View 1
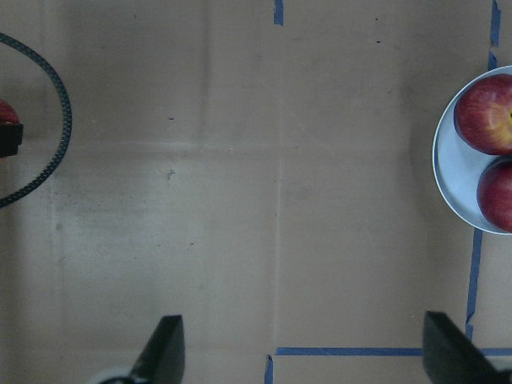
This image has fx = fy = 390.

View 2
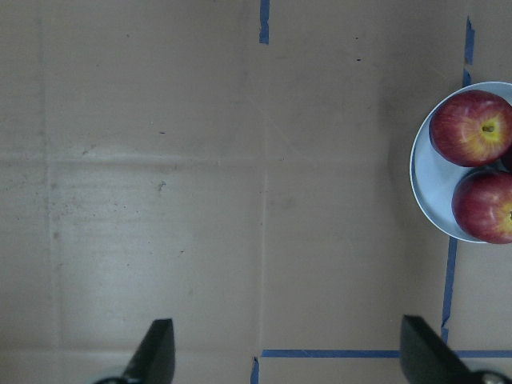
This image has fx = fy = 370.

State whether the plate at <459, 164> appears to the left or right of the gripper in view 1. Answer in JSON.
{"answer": "right"}
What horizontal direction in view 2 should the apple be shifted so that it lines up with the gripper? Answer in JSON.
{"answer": "left"}
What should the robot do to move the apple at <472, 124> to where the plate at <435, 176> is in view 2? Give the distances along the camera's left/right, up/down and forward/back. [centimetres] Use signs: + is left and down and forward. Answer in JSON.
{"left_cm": 0.3, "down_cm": 4.9, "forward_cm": 6.9}
